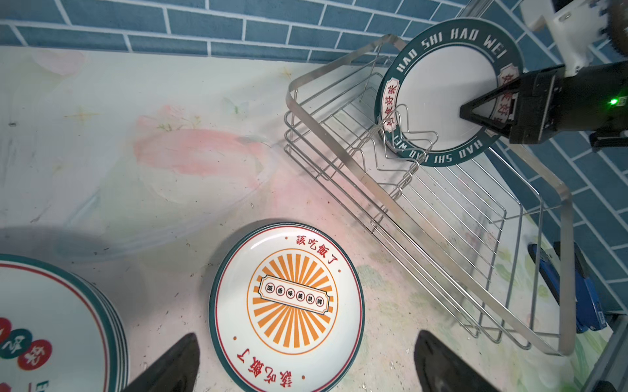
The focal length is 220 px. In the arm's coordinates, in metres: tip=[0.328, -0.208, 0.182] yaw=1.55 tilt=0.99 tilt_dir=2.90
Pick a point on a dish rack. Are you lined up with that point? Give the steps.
Dish rack: at (435, 214)
Where the gripper would land, going straight down: (252, 340)
Error right in the picture ≈ 0.314 m
Error up in the picture ≈ 0.190 m
Picture right, in the arm's axes = (cos(yaw), sin(yaw)) = (cos(1.55), sin(1.55)) = (0.021, 1.000)
Picture up, in the arm's axes = (-sin(yaw), cos(yaw)) = (-1.000, 0.021)
Move = error right × picture right + error up × picture up = 0.314 × (0.021, 1.000) + 0.190 × (-1.000, 0.021) = (-0.183, 0.318) m
New position = tip + move = (0.328, -0.208) + (-0.183, 0.318) = (0.145, 0.110) m
Distance to move = √((-0.183)² + 0.318²) = 0.367 m
Lined up (within 0.02 m)? 0.367 ≥ 0.02, so no
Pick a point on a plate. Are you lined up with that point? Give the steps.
Plate: at (286, 300)
Where the gripper would land, going straight down: (252, 340)
Error right in the picture ≈ 0.036 m
Error up in the picture ≈ 0.040 m
Picture right, in the arm's axes = (cos(yaw), sin(yaw)) = (cos(1.55), sin(1.55)) = (0.021, 1.000)
Picture up, in the arm's axes = (-sin(yaw), cos(yaw)) = (-1.000, 0.021)
Move = error right × picture right + error up × picture up = 0.036 × (0.021, 1.000) + 0.040 × (-1.000, 0.021) = (-0.039, 0.037) m
New position = tip + move = (0.328, -0.208) + (-0.039, 0.037) = (0.289, -0.171) m
Distance to move = √((-0.039)² + 0.037²) = 0.054 m
Lined up (within 0.02 m)? 0.054 ≥ 0.02, so no
